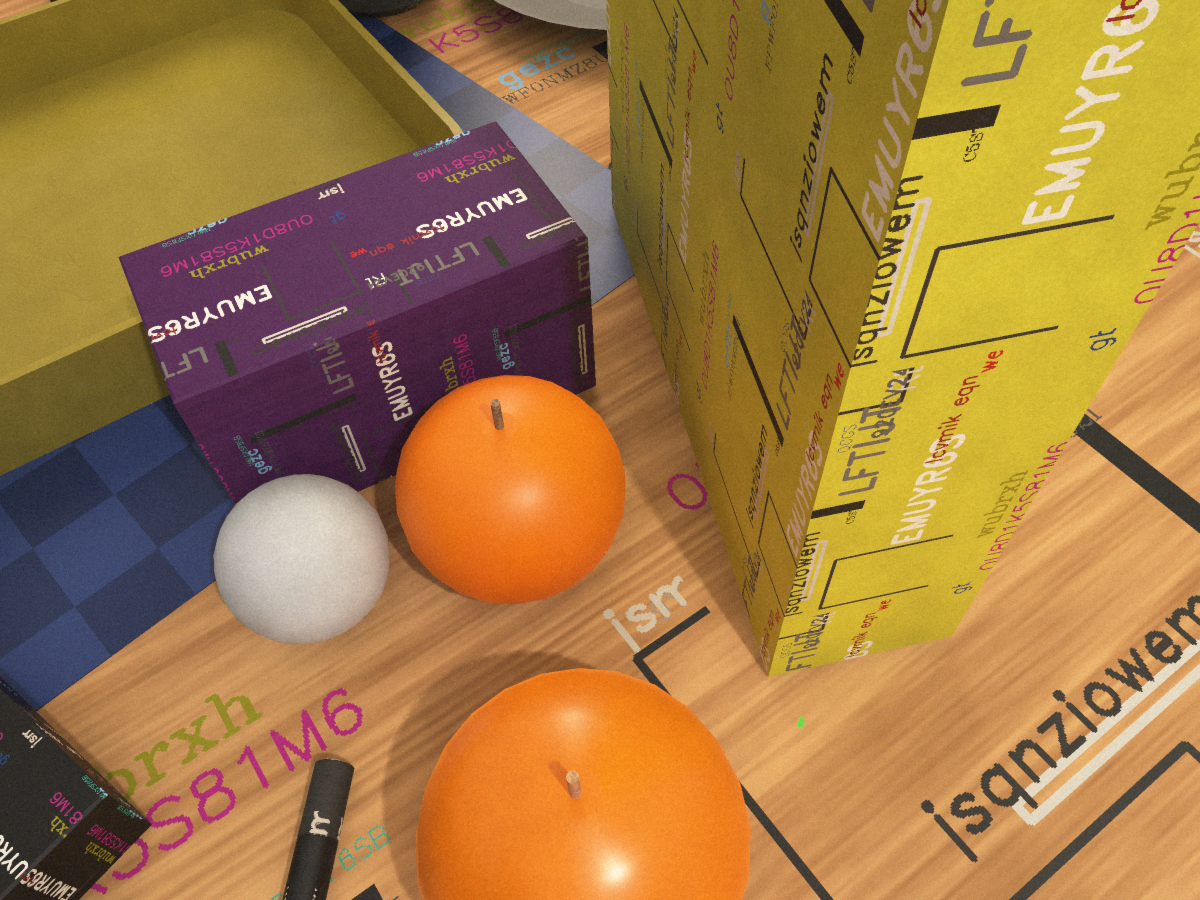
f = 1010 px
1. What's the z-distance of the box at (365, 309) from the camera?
approx. 27.7 cm
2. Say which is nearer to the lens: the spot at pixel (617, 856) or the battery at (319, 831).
the spot at pixel (617, 856)
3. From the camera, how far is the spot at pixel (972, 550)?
approx. 24.5 cm
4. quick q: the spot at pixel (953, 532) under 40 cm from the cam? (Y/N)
Y
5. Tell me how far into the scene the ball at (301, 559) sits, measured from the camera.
approx. 26.3 cm
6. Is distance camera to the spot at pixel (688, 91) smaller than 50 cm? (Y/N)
Y
